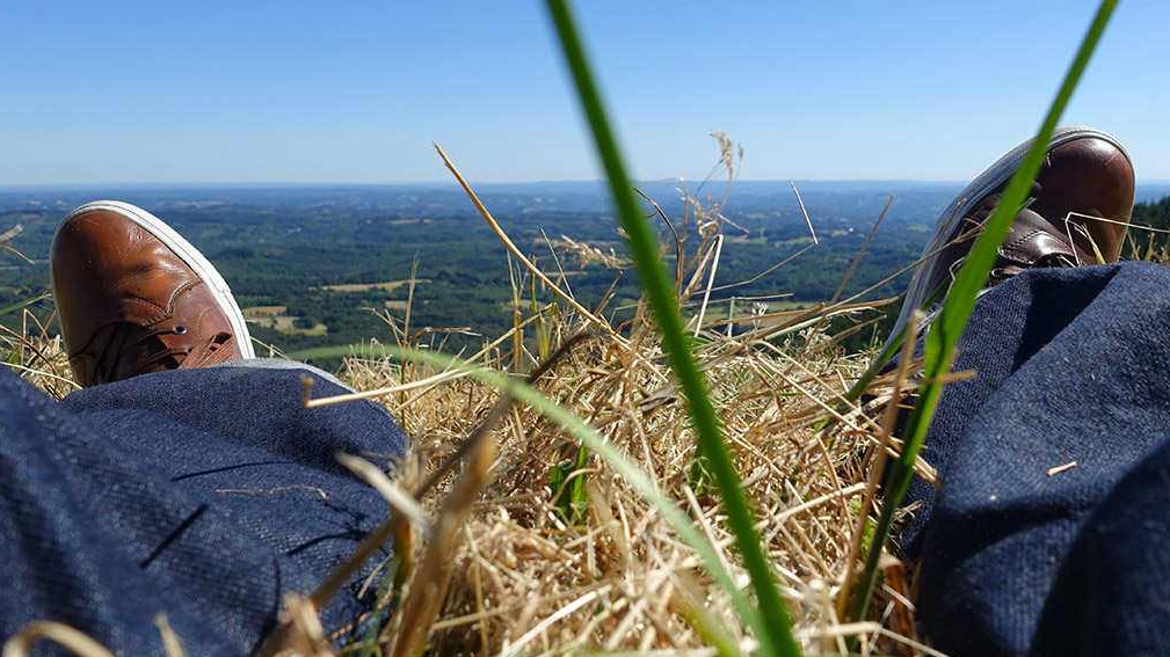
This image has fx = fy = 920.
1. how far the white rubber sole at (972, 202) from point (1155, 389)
12.9 inches
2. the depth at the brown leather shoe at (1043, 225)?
20.4 inches
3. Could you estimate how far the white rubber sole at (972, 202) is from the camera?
22.1 inches
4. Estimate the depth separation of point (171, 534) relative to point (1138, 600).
1.3 inches
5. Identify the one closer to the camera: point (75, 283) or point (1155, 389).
point (1155, 389)
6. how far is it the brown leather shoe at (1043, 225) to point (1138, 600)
15.0 inches
